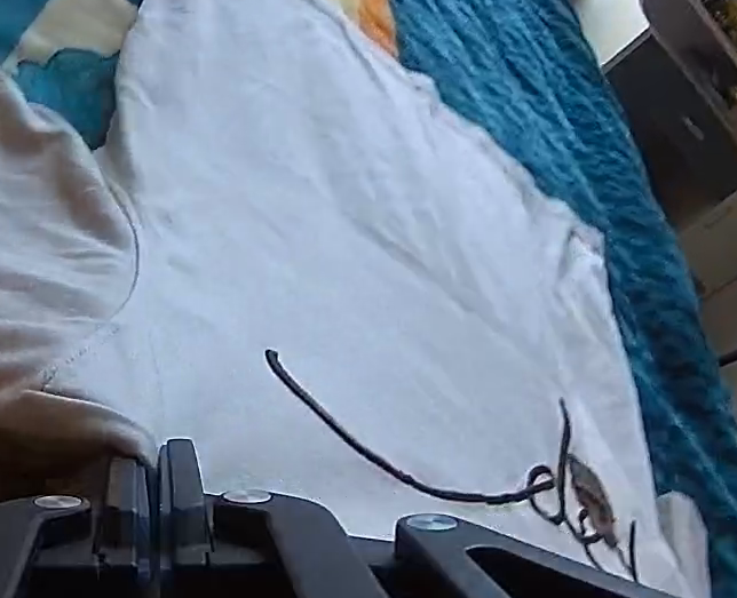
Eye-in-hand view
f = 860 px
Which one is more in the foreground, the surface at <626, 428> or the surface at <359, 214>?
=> the surface at <359, 214>
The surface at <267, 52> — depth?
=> 49.3 centimeters
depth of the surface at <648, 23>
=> 193.5 centimeters
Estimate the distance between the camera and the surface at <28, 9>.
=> 36.7 centimeters
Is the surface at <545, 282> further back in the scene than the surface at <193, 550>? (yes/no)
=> yes
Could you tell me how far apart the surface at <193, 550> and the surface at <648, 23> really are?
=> 208.5 centimeters
